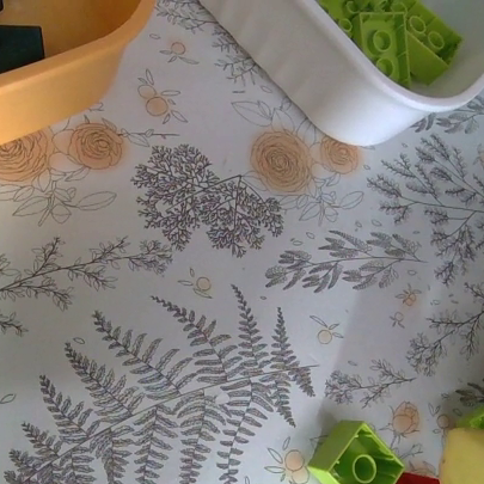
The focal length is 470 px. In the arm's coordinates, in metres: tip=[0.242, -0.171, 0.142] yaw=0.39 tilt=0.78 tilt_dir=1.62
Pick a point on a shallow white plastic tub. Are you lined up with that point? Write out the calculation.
Shallow white plastic tub: pixel (292, 36)
Spot straight below the gripper: (117, 437)
Error right in the picture ≈ 0.074 m
Error up in the picture ≈ 0.197 m
Picture right, in the arm's axes = (cos(yaw), sin(yaw)) = (cos(0.39), sin(0.39)) = (0.925, 0.380)
Picture up, in the arm's axes = (-sin(yaw), cos(yaw)) = (-0.380, 0.925)
Move = error right · picture right + error up · picture up = 0.074 · (0.925, 0.380) + 0.197 · (-0.380, 0.925) = (-0.006, 0.210) m
New position = tip + move = (0.242, -0.171) + (-0.006, 0.210) = (0.236, 0.039) m
Distance to move = √((-0.006)² + 0.210²) = 0.210 m
Lined up (within 0.02 m)? 0.210 ≥ 0.02, so no
